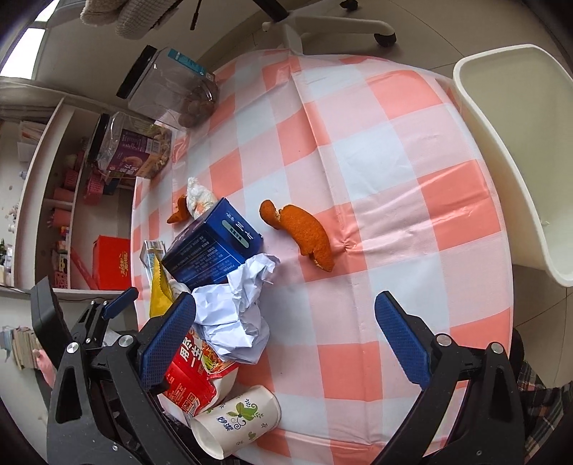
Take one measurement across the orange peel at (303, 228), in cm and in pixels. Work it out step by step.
Actual size ≈ 2.4 cm
Opposite edges: (294, 239), (314, 217)
Size in the image = √((314 − 294)² + (239 − 217)²) = 30 px
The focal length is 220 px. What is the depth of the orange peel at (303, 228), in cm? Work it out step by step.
Depth = focal length × actual size ÷ size in the image = 220 × 2.4 ÷ 30 = 17.6 cm
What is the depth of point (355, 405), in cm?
14.1
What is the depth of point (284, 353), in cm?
18.8
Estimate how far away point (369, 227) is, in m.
0.158
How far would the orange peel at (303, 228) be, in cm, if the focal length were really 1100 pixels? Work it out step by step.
Depth = focal length × actual size ÷ size in the image = 1100 × 2.4 ÷ 30 = 88.0 cm
